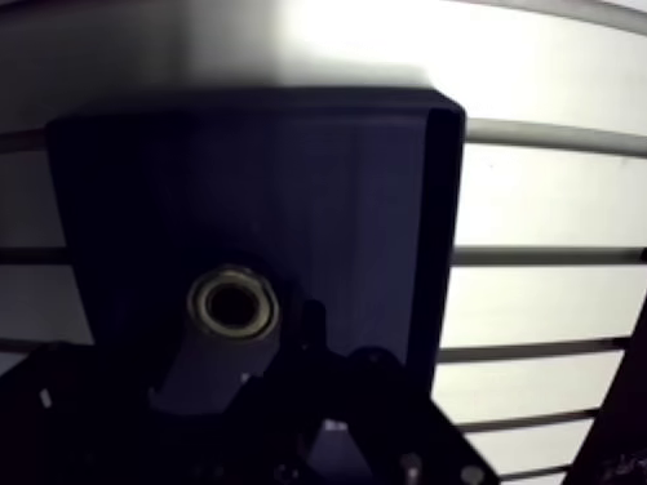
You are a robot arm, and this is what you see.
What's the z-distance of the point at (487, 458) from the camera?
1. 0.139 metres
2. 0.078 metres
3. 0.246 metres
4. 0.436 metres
3
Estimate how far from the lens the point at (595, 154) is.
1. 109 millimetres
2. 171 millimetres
2
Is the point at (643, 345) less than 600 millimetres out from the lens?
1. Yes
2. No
2
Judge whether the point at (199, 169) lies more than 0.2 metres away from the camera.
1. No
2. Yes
1
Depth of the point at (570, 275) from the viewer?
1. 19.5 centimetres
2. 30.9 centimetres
1
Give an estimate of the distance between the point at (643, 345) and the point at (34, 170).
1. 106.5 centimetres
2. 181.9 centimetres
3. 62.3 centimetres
2
